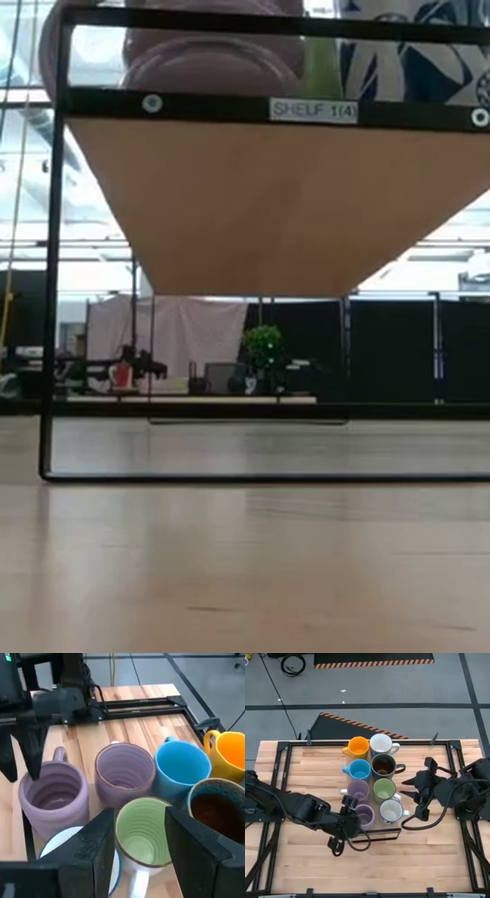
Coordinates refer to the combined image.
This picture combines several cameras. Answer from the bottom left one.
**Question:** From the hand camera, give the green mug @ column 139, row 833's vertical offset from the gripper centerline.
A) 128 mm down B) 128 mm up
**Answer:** A

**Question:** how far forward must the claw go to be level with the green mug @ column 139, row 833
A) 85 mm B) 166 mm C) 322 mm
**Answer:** B

